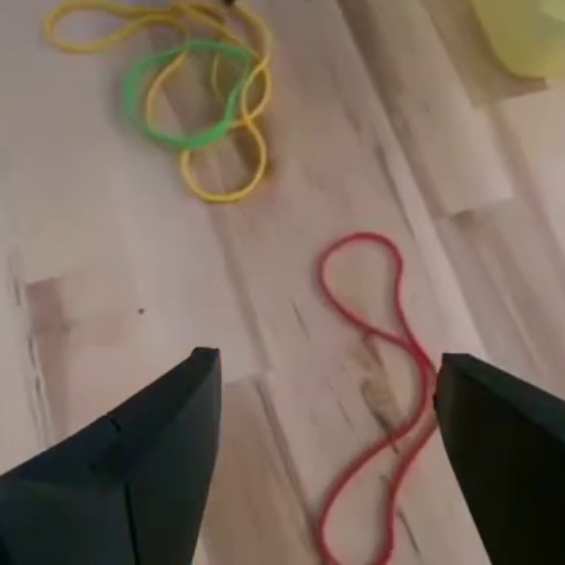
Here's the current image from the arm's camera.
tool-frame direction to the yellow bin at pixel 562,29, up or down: up
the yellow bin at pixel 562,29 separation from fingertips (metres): 0.198
